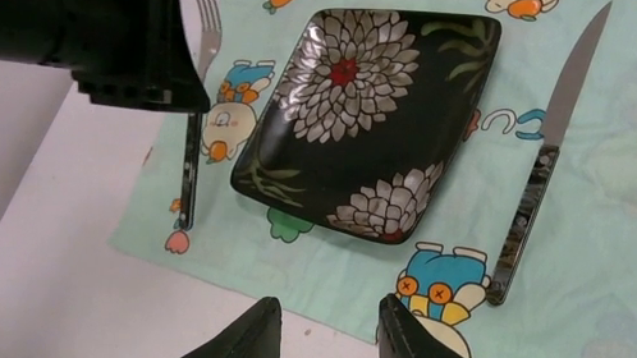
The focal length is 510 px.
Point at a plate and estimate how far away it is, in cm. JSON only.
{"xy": [357, 137], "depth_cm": 42.1}
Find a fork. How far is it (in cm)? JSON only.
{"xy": [188, 207], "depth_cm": 47.6}
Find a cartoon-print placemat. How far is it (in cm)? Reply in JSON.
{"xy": [632, 293], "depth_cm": 29.3}
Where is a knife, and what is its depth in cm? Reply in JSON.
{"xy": [567, 90], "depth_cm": 35.3}
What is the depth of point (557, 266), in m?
0.32
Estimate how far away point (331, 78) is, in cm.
45.3
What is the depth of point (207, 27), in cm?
58.2
